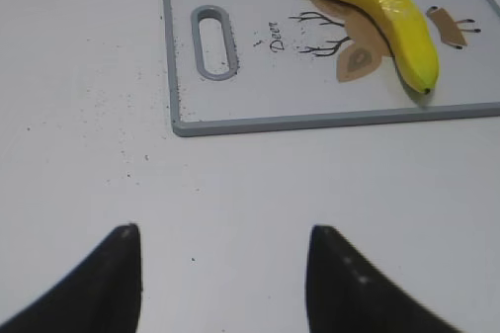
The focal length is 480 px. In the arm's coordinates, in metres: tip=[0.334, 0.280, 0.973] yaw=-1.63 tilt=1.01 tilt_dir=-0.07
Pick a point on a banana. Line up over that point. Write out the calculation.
Banana: at (386, 9)
Where the gripper would land: below the picture
Offset right in the picture ≈ 0.162 m
Offset up in the picture ≈ 0.334 m
Picture right, in the arm's axes = (cos(yaw), sin(yaw)) = (cos(-1.63), sin(-1.63)) = (-0.059, -0.998)
Picture up, in the arm's axes = (-sin(yaw), cos(yaw)) = (0.998, -0.059)
Move = offset right × picture right + offset up × picture up = 0.162 × (-0.059, -0.998) + 0.334 × (0.998, -0.059) = (0.324, -0.181) m
New position = tip + move = (0.334, 0.280) + (0.324, -0.181) = (0.658, 0.099) m
Distance to move = √(0.324² + (-0.181)²) = 0.371 m
Lined up already (within 0.02 m)? 0.371 ≥ 0.02, so no
